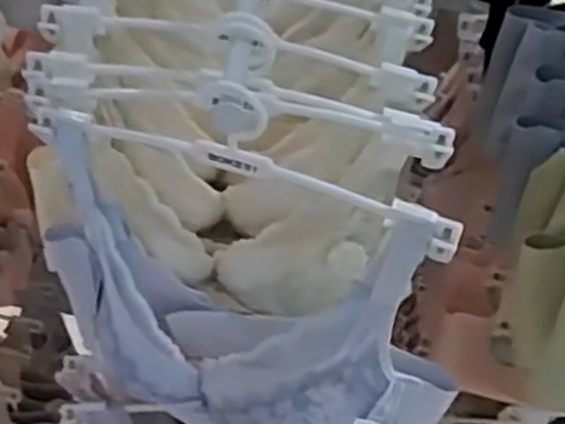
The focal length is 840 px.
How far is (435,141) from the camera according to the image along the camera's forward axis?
1.719ft

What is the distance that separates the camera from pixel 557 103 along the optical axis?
70.0 cm

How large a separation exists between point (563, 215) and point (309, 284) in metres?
0.201

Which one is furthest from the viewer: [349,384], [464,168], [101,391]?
[464,168]

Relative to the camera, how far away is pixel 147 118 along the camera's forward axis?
1.944ft

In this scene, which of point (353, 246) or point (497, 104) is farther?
point (497, 104)

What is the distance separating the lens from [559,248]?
625 mm

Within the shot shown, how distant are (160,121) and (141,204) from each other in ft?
0.202

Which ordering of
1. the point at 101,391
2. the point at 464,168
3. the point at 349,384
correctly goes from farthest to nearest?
the point at 464,168 > the point at 101,391 > the point at 349,384

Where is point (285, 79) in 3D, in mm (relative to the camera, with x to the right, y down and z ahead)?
(2, -109, 685)

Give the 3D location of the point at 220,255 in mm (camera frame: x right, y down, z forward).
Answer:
(-46, 32, 615)

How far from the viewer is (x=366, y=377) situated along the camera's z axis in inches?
22.11

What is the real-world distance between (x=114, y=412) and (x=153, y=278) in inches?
8.04

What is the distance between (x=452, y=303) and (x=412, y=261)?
1.566 feet

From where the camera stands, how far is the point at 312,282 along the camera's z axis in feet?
1.992

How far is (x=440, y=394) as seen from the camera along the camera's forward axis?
58.6 cm

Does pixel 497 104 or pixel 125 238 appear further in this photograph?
pixel 497 104

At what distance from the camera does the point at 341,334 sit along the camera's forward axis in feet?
1.712

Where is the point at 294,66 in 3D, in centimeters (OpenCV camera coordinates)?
(0.9, -11.9, 68.3)

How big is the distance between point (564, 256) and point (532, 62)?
0.631 feet

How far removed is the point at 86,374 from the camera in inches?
30.26

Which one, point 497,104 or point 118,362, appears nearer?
point 118,362

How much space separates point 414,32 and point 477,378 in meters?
0.471
